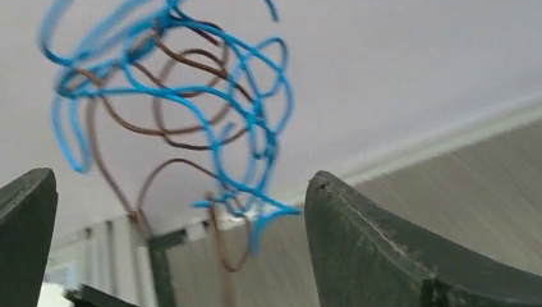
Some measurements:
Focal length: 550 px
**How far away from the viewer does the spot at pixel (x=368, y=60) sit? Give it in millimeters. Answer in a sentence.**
From where the picture was taken, the spot at pixel (x=368, y=60) is about 724 mm away.

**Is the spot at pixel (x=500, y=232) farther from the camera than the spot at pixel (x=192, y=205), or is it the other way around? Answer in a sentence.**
Out of the spot at pixel (x=500, y=232) and the spot at pixel (x=192, y=205), the one further from the camera is the spot at pixel (x=192, y=205).

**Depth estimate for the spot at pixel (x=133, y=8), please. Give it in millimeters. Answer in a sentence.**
From where the picture was taken, the spot at pixel (x=133, y=8) is about 598 mm away.

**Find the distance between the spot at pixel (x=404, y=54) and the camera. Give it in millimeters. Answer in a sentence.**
The camera is separated from the spot at pixel (x=404, y=54) by 734 mm.

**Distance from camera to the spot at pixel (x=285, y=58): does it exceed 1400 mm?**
No

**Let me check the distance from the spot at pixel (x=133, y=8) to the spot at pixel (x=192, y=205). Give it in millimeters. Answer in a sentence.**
The spot at pixel (x=133, y=8) and the spot at pixel (x=192, y=205) are 286 mm apart.

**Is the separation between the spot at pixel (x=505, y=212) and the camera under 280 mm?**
No

